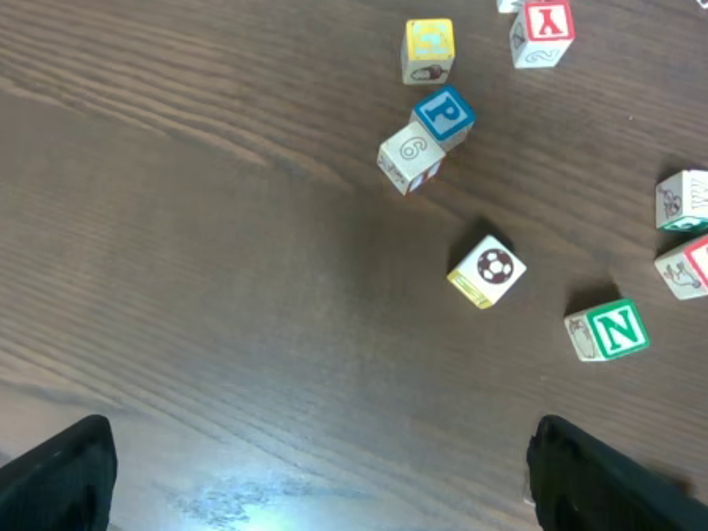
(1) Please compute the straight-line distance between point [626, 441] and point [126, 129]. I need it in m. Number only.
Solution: 0.387
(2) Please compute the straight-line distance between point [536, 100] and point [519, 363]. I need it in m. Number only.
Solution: 0.183
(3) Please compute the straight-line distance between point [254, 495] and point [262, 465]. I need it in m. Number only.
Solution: 0.018
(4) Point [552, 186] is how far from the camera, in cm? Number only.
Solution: 35.5
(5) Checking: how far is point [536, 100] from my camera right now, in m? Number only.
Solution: 0.368
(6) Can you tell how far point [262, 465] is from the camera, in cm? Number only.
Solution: 31.1
